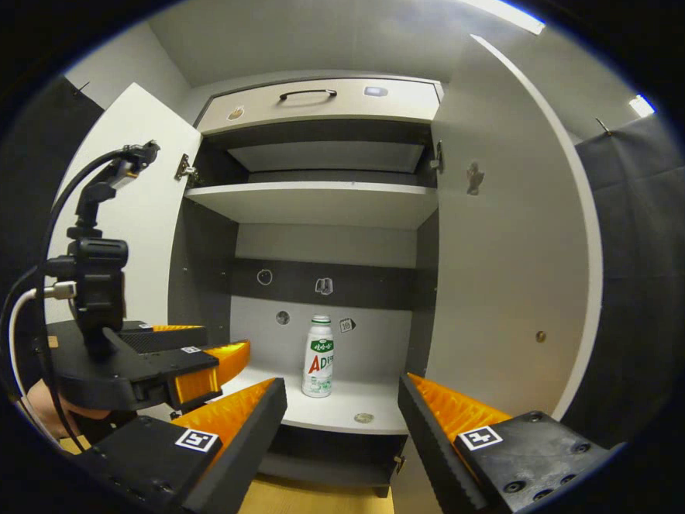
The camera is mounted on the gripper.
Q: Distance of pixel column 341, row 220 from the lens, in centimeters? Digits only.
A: 58.6
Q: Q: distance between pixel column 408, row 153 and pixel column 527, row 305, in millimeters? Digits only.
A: 511
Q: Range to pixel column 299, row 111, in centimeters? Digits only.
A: 40.2
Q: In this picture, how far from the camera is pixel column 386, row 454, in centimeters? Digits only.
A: 43.3
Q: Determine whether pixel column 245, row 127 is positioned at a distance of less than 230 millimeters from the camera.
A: No
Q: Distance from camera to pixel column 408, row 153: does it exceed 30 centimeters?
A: Yes
